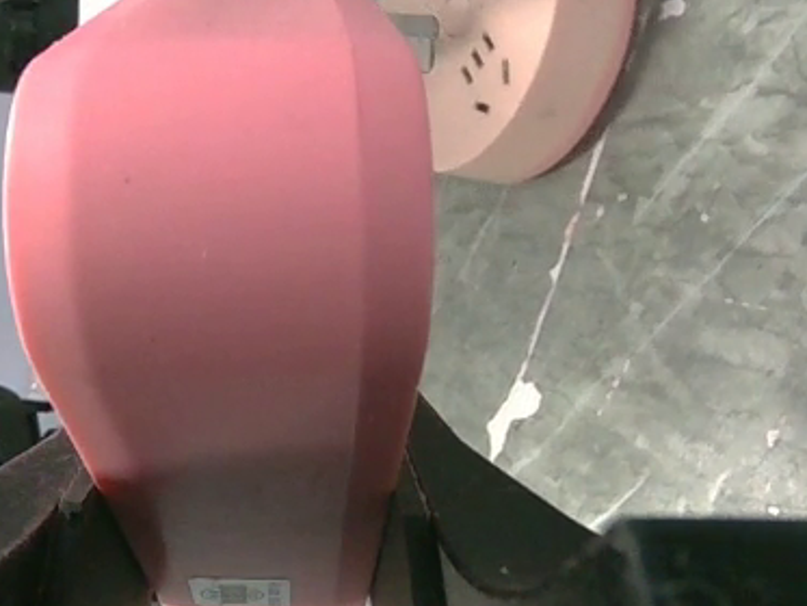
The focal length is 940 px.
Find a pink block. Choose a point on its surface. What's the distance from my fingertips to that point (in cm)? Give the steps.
Where the fingertips would meet: at (272, 384), depth: about 14.9 cm
Pink block: at (219, 152), depth: about 7.0 cm
Forward = object depth - fingertip depth = 7.0 - 14.9 = -7.9 cm
Right of the fingertips: about -0.1 cm
Down from the fingertips: about -2.7 cm
Distance = sqrt(forward^2 + right^2 + down^2) = sqrt((-7.9)^2 + (-0.1)^2 + (-2.7)^2) = 8.3 cm
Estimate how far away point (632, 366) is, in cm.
26.5
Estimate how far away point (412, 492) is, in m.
0.093
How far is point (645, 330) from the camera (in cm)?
26.1
